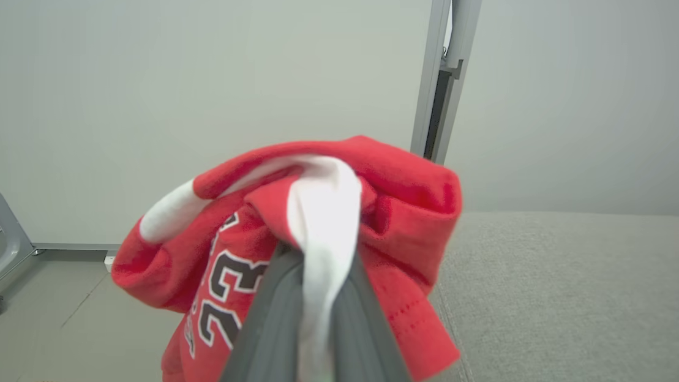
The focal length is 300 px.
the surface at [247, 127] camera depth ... 0.570 metres
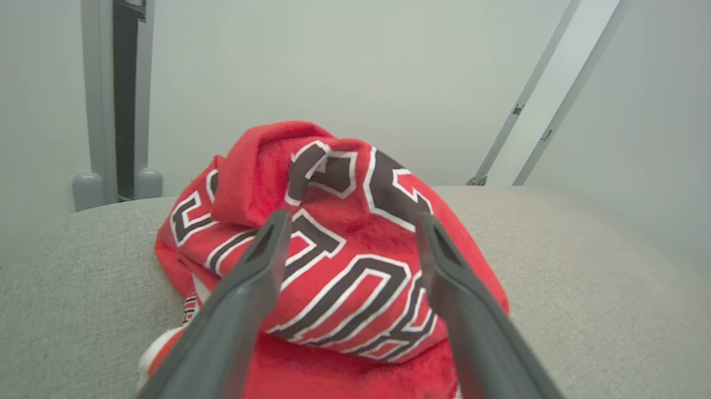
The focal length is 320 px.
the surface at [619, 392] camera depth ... 0.232 metres
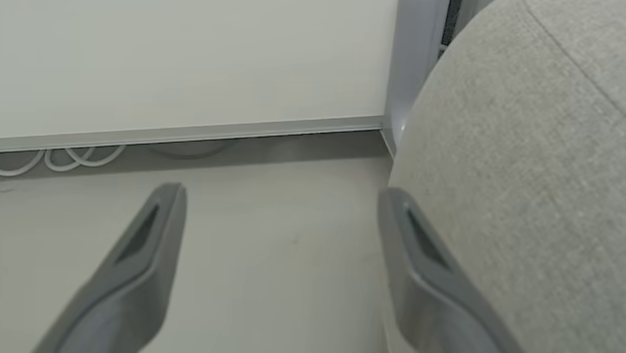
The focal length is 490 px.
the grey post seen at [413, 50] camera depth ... 0.531 metres
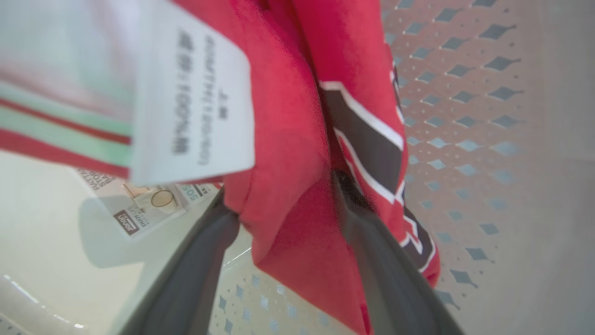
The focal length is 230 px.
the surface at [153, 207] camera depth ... 0.146 metres
